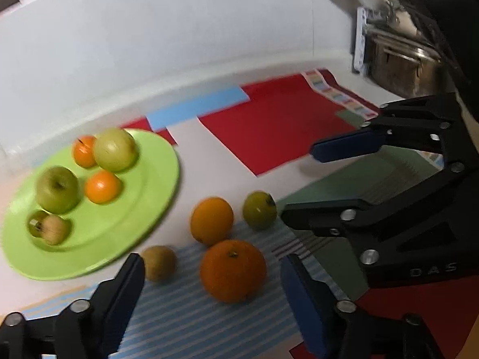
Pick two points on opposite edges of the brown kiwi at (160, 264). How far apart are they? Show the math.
True size ≈ 2.6 cm
Edge pixels: (156, 245), (164, 282)
Size in pixels = sqrt((164 - 156)^2 + (282 - 245)^2) = 38 px
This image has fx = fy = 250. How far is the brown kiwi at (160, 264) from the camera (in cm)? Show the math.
Distance = focal length * true size / size in pixels = 250 * 2.6 / 38 = 17.1 cm
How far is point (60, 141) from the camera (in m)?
0.31
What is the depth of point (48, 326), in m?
0.07
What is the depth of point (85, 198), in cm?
24.2
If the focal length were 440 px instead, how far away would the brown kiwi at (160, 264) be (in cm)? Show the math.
Distance = focal length * true size / size in pixels = 440 * 2.6 / 38 = 30.1 cm
